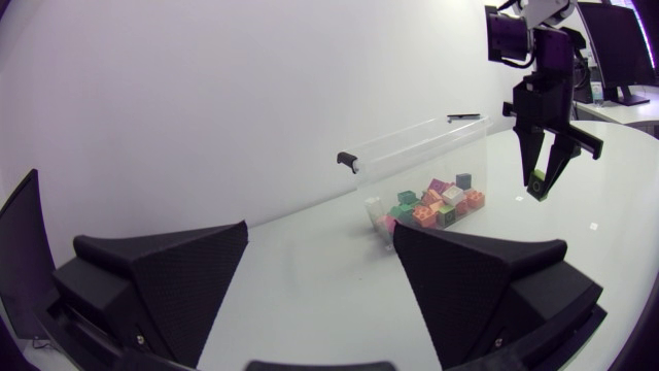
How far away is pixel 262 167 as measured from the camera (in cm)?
72.4

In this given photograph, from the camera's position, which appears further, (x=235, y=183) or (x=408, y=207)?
(x=235, y=183)

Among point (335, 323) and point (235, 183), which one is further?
point (235, 183)

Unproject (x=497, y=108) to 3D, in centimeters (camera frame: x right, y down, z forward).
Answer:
(83.3, -27.8, 83.5)

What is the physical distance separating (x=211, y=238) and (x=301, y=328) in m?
0.286

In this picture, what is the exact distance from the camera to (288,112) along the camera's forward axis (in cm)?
70.9

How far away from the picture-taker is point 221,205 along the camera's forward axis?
723mm

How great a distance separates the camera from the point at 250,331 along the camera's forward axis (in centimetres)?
28.5

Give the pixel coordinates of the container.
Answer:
(422, 139)

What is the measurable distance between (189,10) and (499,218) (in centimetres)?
104.8

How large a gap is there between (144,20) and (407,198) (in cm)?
101.7

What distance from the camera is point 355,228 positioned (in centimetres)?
51.9

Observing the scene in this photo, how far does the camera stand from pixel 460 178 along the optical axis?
356 millimetres

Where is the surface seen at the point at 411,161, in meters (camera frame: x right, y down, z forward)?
(0.131, -0.010, 0.316)

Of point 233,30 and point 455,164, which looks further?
point 233,30

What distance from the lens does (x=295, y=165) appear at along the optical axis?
740 mm

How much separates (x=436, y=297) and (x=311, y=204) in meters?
0.708

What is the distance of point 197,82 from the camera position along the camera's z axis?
2.108 ft
